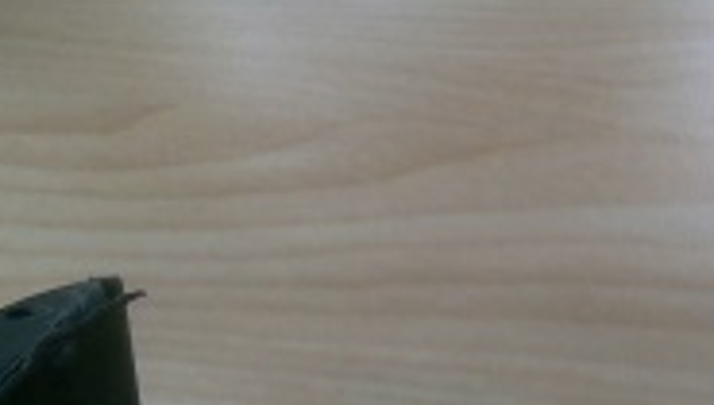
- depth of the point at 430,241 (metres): 0.18
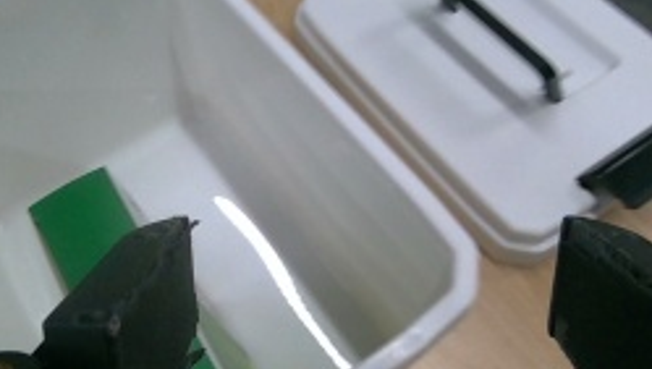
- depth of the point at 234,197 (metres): 0.34
